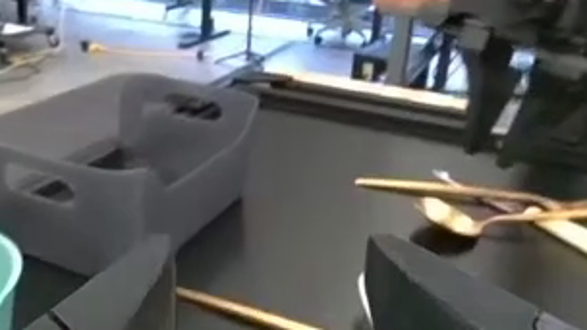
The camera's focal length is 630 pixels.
Depth reading at the point at (584, 174)? A rough figure will do.
25in
So is the point at (356, 201) further from the camera than 40in, would you say? Reply YES or NO.
NO
Depth of the point at (392, 203) from the viewer? A rough figure will do.
21in
Range to the point at (419, 53)? A rough figure will do.
89in
what is distance between the point at (425, 168) and the point at (404, 294)
A rough figure will do.
21in
The point at (149, 2) — depth? A rough figure will do.
193in
